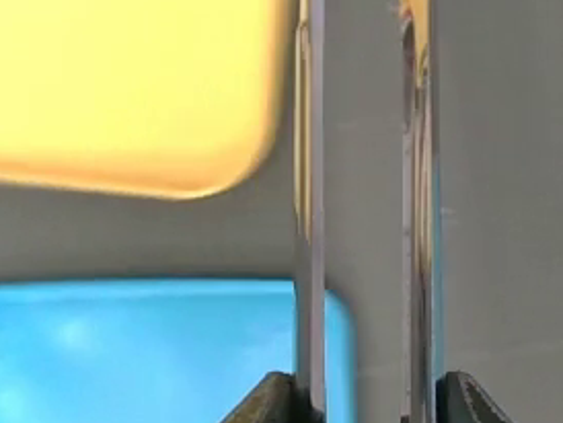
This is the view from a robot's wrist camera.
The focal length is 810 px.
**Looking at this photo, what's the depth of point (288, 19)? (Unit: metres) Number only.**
0.344

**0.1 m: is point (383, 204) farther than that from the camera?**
Yes.

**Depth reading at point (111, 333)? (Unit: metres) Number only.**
0.356

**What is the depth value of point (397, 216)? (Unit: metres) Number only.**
0.331

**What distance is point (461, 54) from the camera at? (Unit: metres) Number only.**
0.329

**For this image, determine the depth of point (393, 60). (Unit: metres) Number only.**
0.335

